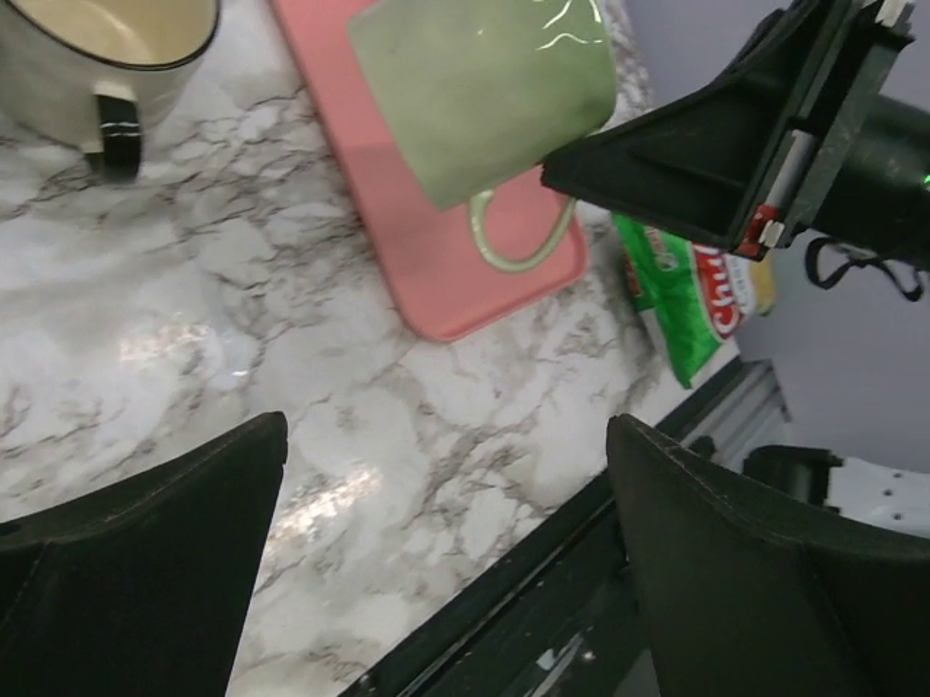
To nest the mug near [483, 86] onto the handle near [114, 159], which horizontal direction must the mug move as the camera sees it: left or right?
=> left
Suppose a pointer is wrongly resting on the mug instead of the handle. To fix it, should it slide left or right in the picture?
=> left
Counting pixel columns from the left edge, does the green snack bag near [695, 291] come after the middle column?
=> yes
